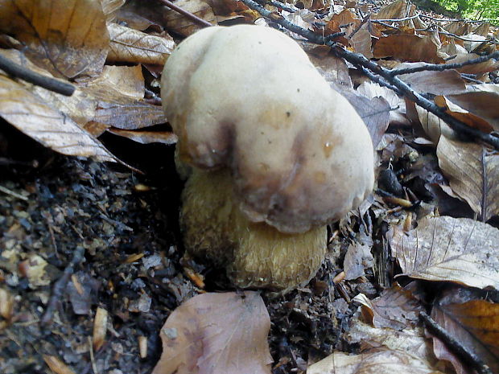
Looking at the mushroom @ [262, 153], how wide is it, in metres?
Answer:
around 0.071 m
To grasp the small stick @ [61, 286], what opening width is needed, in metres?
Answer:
around 0.004 m
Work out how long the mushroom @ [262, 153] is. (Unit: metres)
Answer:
around 0.100 m
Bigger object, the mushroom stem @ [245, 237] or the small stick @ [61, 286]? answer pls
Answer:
the mushroom stem
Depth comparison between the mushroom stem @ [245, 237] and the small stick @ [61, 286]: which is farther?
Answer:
the mushroom stem
